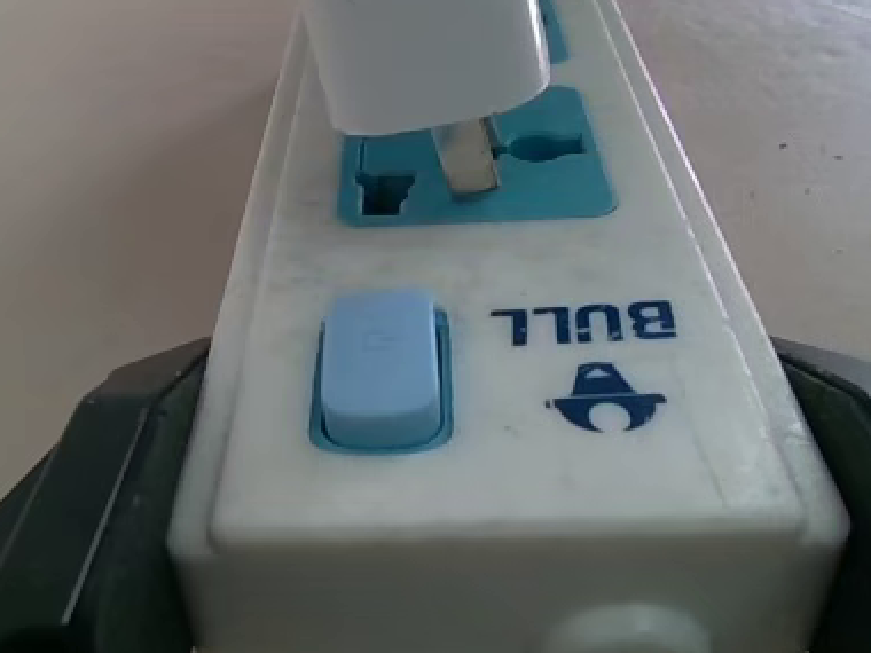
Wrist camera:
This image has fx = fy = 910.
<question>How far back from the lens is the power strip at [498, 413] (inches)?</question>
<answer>In camera coordinates, the power strip at [498, 413] has a depth of 3.3 in.</answer>
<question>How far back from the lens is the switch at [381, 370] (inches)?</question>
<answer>In camera coordinates, the switch at [381, 370] has a depth of 3.3 in.</answer>
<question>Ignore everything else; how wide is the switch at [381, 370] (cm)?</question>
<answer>In reality, the switch at [381, 370] is 1.2 cm wide.</answer>
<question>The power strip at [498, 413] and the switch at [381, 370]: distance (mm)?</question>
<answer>A string stretched from the power strip at [498, 413] to the switch at [381, 370] would measure 11 mm.</answer>
